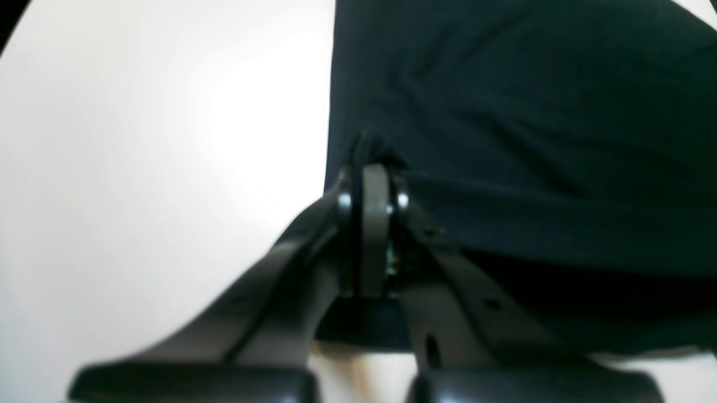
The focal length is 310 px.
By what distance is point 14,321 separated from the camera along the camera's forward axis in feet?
0.568

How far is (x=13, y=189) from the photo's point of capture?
197 mm

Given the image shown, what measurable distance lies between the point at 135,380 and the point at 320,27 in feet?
0.887

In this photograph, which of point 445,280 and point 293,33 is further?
point 293,33

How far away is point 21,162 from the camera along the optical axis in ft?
0.666

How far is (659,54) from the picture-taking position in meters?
0.248

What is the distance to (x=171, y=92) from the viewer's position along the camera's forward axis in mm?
226

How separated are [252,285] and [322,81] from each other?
205 mm

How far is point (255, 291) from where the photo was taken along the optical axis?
6.4 centimetres

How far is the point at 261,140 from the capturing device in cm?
21.9

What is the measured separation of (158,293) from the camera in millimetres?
184

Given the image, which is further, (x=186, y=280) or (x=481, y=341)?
(x=186, y=280)

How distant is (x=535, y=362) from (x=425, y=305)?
0.109 feet

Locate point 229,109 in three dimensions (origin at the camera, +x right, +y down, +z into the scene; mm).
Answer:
(-100, -71, 225)

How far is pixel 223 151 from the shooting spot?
21.5 centimetres

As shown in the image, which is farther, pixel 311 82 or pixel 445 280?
pixel 311 82

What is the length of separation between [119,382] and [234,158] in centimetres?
19.3

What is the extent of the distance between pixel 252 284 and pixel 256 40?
0.787ft

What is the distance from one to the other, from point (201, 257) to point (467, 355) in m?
0.180

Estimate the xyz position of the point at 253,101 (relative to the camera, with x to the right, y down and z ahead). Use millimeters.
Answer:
(-83, -78, 228)

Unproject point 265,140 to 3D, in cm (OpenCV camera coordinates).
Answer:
(-7.1, -4.7, 22.0)
